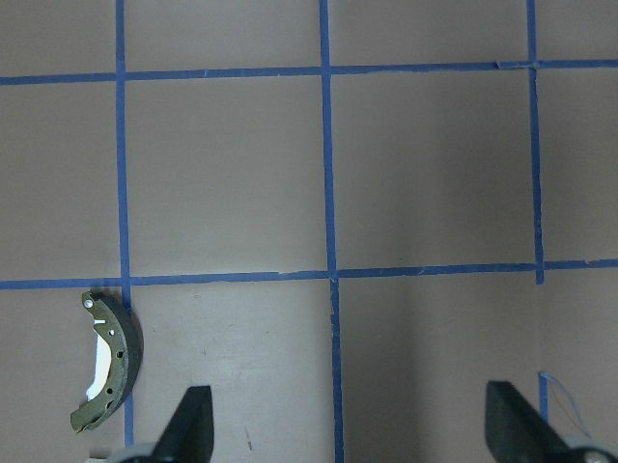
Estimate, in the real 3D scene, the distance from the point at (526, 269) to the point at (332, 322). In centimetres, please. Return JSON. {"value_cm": 23.5}
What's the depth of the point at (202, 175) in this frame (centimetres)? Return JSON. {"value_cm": 52.0}
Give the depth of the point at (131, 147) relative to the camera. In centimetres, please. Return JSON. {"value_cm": 51.9}
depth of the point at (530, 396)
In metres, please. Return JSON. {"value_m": 0.521}
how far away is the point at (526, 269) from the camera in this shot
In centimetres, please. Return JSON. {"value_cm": 52.4}
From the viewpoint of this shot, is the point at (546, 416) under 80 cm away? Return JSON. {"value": true}
